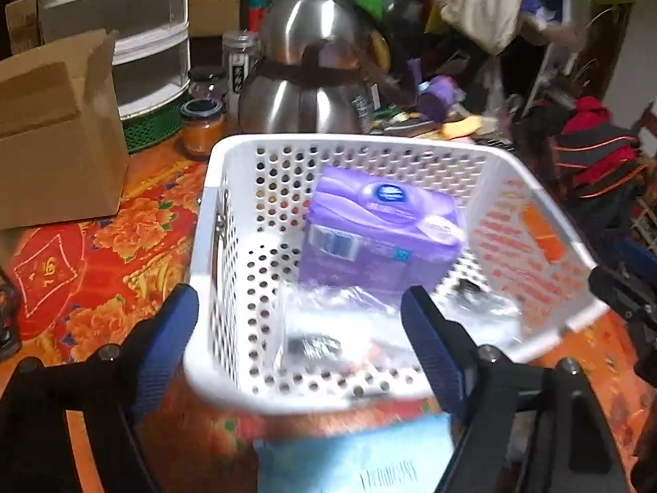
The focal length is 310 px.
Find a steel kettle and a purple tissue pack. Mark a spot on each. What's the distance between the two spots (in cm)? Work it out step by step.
Steel kettle: at (308, 87), depth ≈ 30.4 cm
Purple tissue pack: at (379, 235), depth ≈ 21.2 cm
Gap in the image plane ≈ 14.8 cm
Depth gap = 30.4 − 21.2 = 9.2 cm
Total distance = √(gap in the image plane² + depth gap²) = √(14.8² + 9.2²) = 17.4 cm
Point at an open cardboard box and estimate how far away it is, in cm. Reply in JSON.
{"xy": [38, 138], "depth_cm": 22.8}
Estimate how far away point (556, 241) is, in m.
0.21
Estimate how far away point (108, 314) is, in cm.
24.4
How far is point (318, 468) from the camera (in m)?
0.15
